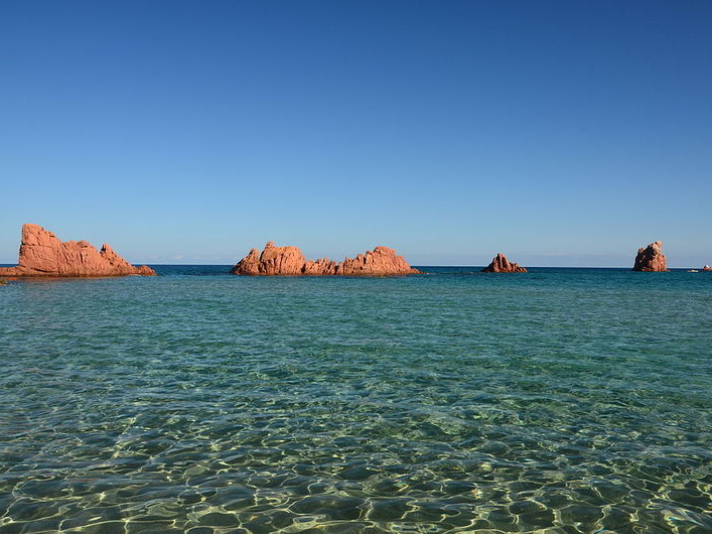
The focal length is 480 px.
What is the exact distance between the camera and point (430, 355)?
19644 millimetres

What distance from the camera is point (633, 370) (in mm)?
16740

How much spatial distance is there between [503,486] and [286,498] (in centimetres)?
371

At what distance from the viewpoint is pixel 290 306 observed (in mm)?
42748

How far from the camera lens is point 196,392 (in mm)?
13946

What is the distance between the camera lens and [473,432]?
1072 centimetres

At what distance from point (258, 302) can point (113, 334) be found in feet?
72.3

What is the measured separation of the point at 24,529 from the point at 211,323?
23.5 metres

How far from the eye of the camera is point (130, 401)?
1303cm

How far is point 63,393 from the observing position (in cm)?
1377

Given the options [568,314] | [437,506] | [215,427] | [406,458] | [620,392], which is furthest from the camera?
[568,314]

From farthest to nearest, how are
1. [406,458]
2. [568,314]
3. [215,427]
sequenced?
[568,314], [215,427], [406,458]

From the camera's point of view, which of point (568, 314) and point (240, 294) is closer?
point (568, 314)

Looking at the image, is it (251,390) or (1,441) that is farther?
(251,390)

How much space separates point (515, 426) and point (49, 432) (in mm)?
10479

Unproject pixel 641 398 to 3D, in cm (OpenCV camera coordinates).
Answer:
(813, 376, 1325)

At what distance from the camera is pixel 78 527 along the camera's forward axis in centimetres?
695

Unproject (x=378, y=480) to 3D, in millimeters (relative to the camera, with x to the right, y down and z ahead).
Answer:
(399, 3784, 8418)

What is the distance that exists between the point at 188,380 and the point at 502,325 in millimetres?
19812

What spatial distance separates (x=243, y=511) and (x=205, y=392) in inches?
277

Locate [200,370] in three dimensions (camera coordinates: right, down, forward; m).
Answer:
(-5.38, 3.61, 16.76)

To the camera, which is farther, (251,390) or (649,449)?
(251,390)

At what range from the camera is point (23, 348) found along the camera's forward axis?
828 inches
